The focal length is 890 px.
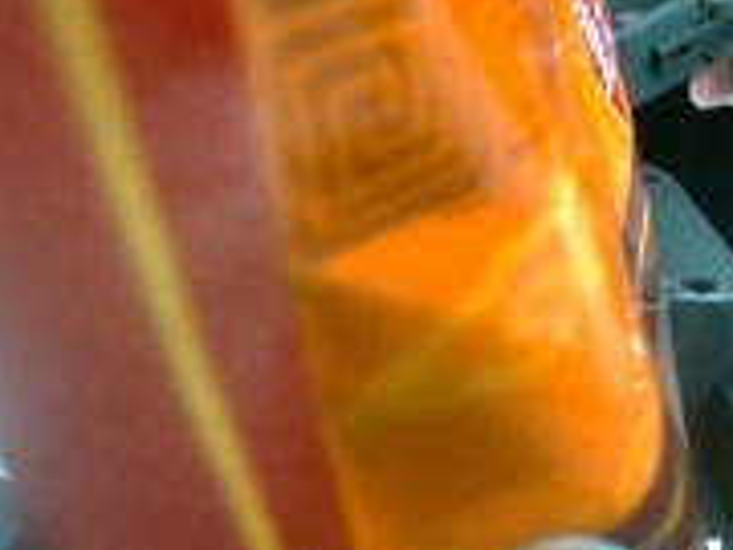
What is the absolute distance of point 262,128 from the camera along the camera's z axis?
0.147ft

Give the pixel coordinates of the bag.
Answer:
(388,173)

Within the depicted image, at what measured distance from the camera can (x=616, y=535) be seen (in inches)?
2.56

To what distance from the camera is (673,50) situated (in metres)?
0.26

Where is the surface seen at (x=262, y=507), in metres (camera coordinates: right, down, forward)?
(-0.006, 0.013, 0.052)

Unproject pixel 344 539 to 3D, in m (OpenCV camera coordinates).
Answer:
(-0.001, 0.016, 0.056)

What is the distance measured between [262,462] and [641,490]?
0.03 m

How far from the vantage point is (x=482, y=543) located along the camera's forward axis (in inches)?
2.38

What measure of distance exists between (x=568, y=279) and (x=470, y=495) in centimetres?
1.6

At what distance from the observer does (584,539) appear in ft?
0.21

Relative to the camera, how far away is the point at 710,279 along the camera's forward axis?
82 mm

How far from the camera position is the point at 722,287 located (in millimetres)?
81

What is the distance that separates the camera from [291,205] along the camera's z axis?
4.7 cm

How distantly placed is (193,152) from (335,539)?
0.03 m
